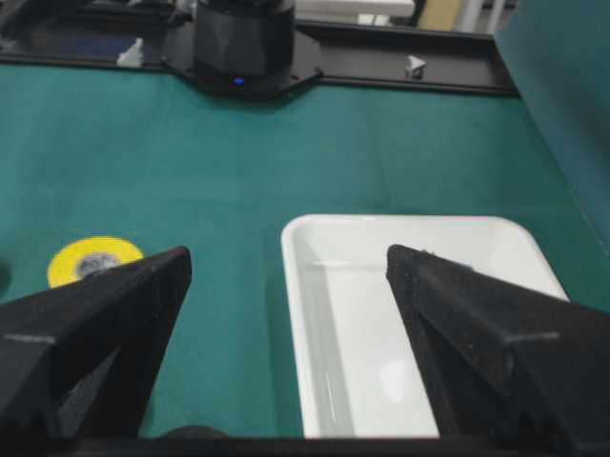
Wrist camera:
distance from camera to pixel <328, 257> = 20.9 in
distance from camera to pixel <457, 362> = 4.9 in
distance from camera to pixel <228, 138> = 26.2 in
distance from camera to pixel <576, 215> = 25.0 in
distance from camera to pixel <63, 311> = 3.9 in
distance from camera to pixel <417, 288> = 5.2 in
